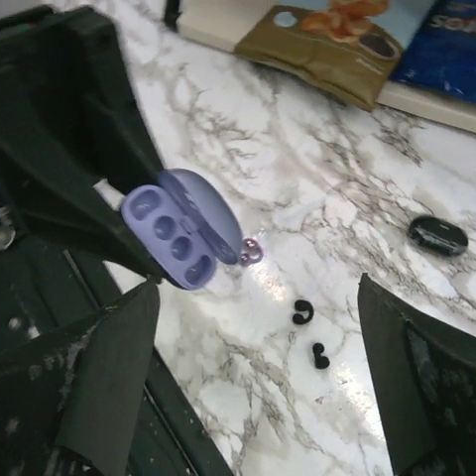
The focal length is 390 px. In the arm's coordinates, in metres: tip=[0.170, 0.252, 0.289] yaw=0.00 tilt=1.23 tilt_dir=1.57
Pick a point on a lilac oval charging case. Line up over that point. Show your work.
Lilac oval charging case: at (181, 218)
Spot straight below the gripper: (261, 350)
Gap right in the picture ≈ -0.042 m
Gap up in the picture ≈ 0.050 m
Picture right, in the arm's axes = (cos(yaw), sin(yaw)) = (cos(0.00), sin(0.00)) = (1.000, 0.000)
Picture up, in the arm's axes = (-sin(yaw), cos(yaw)) = (0.000, 1.000)
Move = gap right × picture right + gap up × picture up = -0.042 × (1.000, 0.000) + 0.050 × (0.000, 1.000) = (-0.042, 0.050) m
New position = tip + move = (0.170, 0.252) + (-0.042, 0.050) = (0.128, 0.302) m
Distance to move = √((-0.042)² + 0.050²) = 0.065 m
Lined up before the move (within 0.02 m)? 0.065 ≥ 0.02, so no
